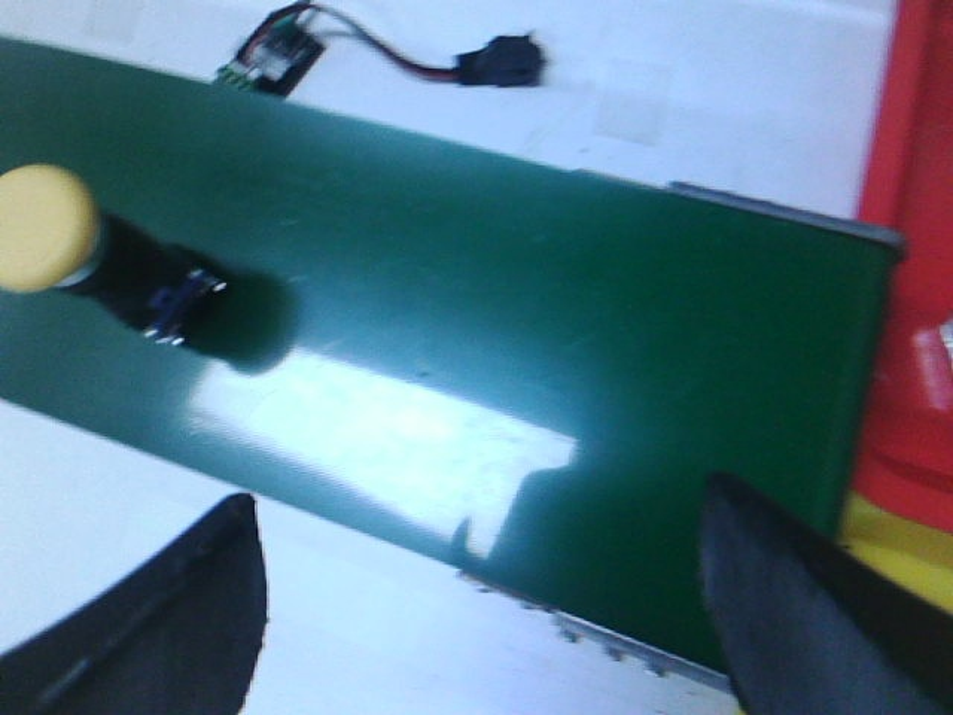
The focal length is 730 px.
Input: Quick one: depth of the yellow button at column 48, row 207?
Output: Approximately 199 mm.
Input: Robot, how far up or down in your own frame do you need to shift to line up with the yellow button at column 48, row 207?
Output: Target offset 34 mm up.
Input: Should the TCP slide left or right to align with the yellow button at column 48, row 207?
Output: left
